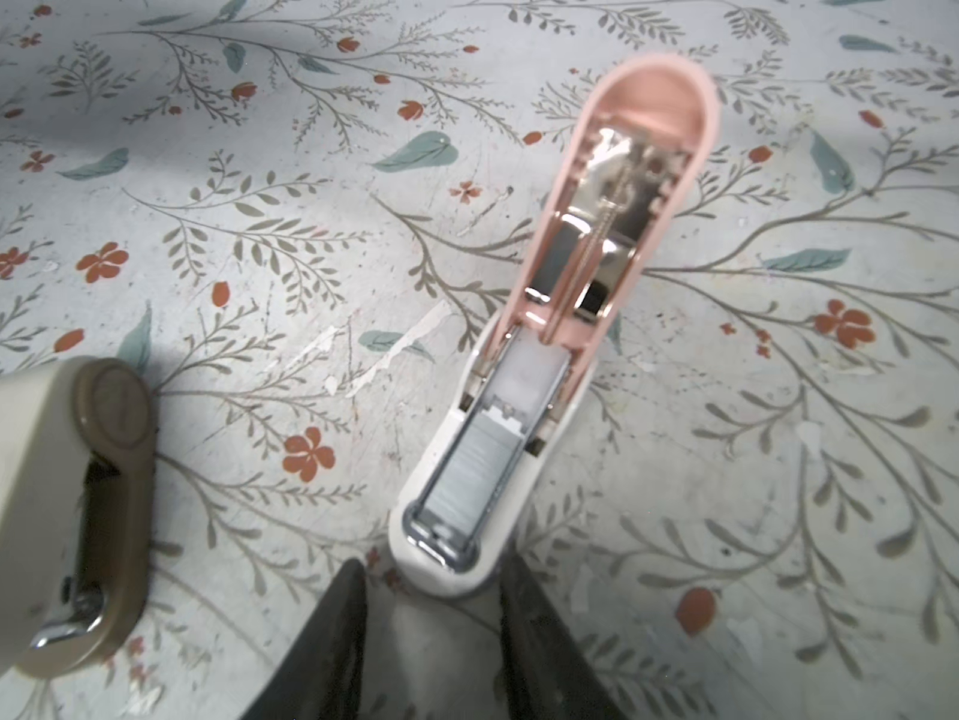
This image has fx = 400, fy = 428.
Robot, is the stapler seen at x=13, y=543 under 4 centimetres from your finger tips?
no
